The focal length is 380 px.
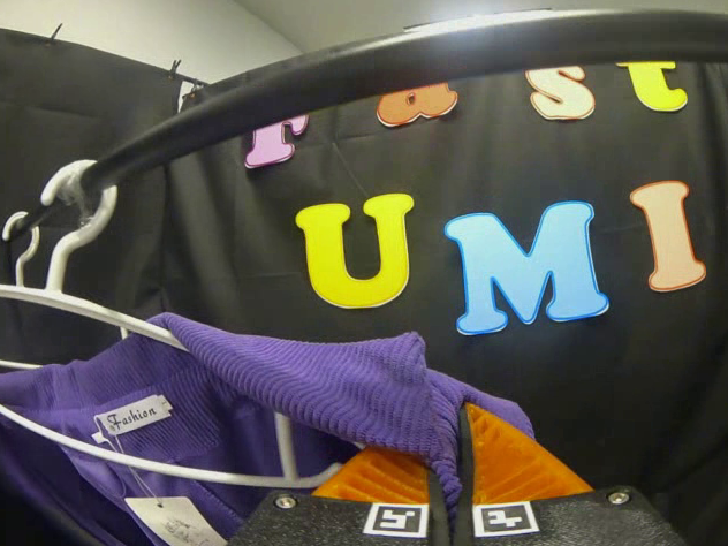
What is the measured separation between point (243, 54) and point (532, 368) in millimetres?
2724

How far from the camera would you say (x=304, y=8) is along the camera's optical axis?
2.039 metres

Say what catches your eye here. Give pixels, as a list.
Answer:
- rail (460,53)
- purple garment (309,381)
- white hanger (52,295)
- neck label (131,416)
- paper tag (179,525)

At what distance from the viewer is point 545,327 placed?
76.0 cm

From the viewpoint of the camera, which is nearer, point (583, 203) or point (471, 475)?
point (471, 475)

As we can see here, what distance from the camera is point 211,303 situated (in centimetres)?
108.6

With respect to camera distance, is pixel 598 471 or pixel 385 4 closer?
pixel 598 471

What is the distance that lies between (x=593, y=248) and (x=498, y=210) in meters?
0.255

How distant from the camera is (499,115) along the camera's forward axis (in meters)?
0.837

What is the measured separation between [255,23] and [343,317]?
2678 mm

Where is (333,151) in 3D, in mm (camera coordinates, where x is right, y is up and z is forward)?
(-100, 390, 1014)

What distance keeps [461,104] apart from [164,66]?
4.725 feet

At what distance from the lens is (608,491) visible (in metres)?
0.060

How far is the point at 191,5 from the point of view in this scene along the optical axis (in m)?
1.441

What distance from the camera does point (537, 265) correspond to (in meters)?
0.778

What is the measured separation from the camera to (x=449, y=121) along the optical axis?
89.5 cm

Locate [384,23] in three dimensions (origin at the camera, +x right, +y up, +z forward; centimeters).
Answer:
(2.7, 212.5, 222.0)

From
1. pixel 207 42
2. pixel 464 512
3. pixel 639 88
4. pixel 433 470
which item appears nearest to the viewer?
pixel 464 512
